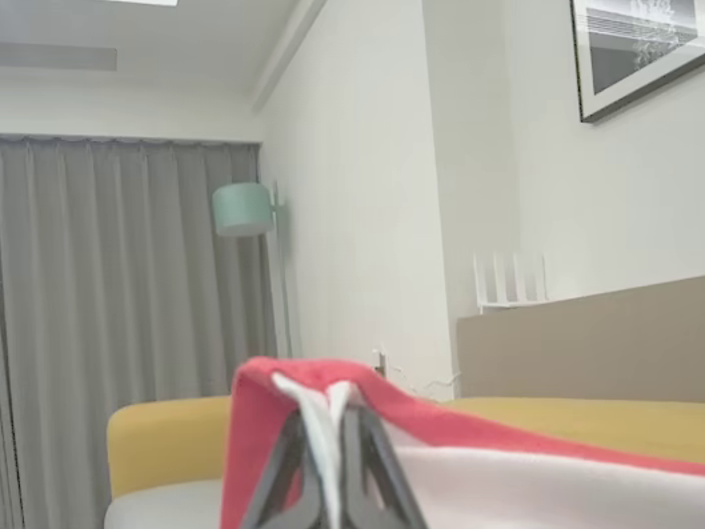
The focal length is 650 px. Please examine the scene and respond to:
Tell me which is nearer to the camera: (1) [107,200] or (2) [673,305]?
(2) [673,305]

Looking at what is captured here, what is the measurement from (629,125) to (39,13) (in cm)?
251.3

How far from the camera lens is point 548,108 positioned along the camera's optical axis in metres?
1.97

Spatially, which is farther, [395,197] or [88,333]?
[88,333]

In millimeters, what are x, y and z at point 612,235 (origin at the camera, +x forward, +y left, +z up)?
(1728, -667, 71)

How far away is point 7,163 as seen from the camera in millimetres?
3393

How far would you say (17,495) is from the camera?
3.07m

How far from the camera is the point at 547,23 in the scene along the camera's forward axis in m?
1.98

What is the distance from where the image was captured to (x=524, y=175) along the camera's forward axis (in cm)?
205.9

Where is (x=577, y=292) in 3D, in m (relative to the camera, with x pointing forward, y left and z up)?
(1.824, -0.620, -0.080)

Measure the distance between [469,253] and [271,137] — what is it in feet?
6.49

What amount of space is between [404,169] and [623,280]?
79.2 centimetres

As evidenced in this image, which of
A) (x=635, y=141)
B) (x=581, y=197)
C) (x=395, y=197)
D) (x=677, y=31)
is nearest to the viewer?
(x=677, y=31)

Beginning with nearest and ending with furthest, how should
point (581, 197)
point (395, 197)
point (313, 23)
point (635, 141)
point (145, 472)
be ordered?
point (635, 141) < point (581, 197) < point (395, 197) < point (145, 472) < point (313, 23)

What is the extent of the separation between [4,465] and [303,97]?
232.1 cm

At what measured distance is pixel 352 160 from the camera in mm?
2594

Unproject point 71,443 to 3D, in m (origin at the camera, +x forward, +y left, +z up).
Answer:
(3.205, 1.453, -0.913)

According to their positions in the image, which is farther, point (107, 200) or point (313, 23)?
point (107, 200)

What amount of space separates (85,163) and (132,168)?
0.788 feet

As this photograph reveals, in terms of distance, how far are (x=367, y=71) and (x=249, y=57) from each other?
4.396 feet

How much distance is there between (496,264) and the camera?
1925 millimetres

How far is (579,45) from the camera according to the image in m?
1.81

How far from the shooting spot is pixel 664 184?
5.182 feet
